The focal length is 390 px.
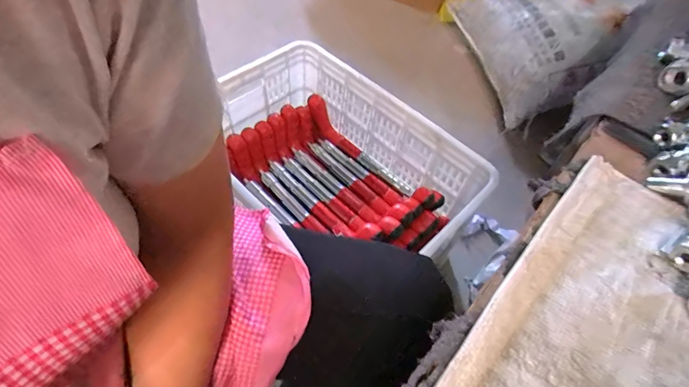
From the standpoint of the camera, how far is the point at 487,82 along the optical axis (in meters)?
1.248

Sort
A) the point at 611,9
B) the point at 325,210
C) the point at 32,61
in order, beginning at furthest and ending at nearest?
the point at 611,9 > the point at 325,210 > the point at 32,61

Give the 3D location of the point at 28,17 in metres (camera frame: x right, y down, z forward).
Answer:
(-0.110, -0.061, 0.134)

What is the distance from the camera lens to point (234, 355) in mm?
357

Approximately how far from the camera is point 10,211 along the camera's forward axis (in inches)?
5.63

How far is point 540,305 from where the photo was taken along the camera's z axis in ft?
0.752

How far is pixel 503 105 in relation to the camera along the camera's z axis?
1134 millimetres

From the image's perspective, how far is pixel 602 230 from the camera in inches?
10.19

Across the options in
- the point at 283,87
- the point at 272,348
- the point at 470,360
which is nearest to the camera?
the point at 470,360

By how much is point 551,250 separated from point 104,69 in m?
0.261

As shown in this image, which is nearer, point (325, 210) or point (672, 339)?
point (672, 339)

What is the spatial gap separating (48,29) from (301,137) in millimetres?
760

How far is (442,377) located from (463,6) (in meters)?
1.380

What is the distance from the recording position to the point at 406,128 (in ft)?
2.533

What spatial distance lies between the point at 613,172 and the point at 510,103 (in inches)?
34.94

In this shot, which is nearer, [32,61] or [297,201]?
[32,61]

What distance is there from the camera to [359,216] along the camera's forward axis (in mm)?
775

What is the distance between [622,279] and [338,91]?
2.356ft

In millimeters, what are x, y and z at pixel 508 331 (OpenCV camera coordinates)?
(91, 77, 215)

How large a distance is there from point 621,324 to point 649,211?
0.331ft

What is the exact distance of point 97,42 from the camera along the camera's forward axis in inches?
6.13

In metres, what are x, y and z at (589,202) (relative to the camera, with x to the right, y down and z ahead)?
(0.167, 0.006, 0.263)

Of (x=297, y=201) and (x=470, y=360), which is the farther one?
(x=297, y=201)
